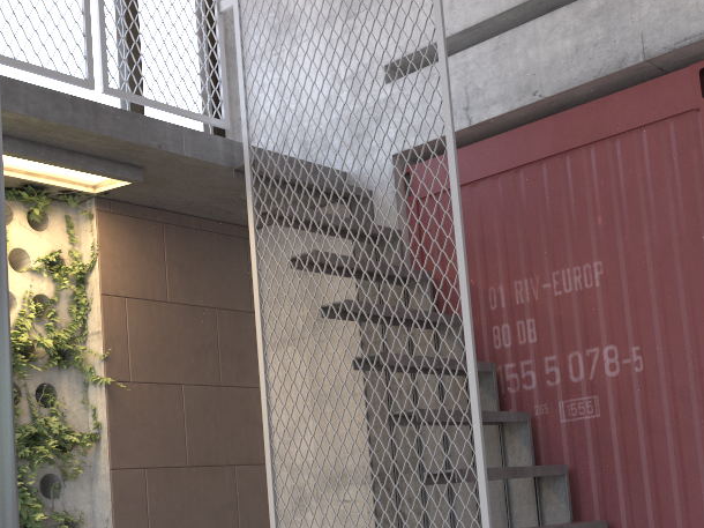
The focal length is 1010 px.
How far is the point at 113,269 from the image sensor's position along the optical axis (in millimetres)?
5897

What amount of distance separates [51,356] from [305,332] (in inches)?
64.4

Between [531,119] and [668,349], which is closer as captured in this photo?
[668,349]

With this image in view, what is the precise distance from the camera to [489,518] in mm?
4273

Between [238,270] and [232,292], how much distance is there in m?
0.16

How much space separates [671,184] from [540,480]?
5.32ft

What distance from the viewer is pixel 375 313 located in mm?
5144

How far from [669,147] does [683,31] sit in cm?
54

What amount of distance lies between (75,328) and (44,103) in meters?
1.47

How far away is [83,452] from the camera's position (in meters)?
5.66

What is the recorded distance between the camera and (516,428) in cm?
539

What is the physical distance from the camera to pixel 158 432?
5.87 m

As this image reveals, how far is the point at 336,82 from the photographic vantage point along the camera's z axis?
6579 millimetres

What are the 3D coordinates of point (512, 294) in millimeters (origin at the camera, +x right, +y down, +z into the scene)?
(887, 172, 5647)

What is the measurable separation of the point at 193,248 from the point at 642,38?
2875 millimetres

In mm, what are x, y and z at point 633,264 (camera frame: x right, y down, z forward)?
(1416, 8, 5206)

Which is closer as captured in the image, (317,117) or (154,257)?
(154,257)

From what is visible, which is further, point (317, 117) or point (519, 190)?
point (317, 117)

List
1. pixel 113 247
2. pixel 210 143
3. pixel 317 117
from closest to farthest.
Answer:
pixel 210 143
pixel 113 247
pixel 317 117

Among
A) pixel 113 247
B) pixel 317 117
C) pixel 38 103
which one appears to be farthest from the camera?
pixel 317 117

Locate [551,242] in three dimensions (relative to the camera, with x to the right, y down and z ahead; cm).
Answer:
(107, -11, 554)

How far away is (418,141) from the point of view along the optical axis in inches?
239

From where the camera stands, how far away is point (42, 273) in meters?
5.74
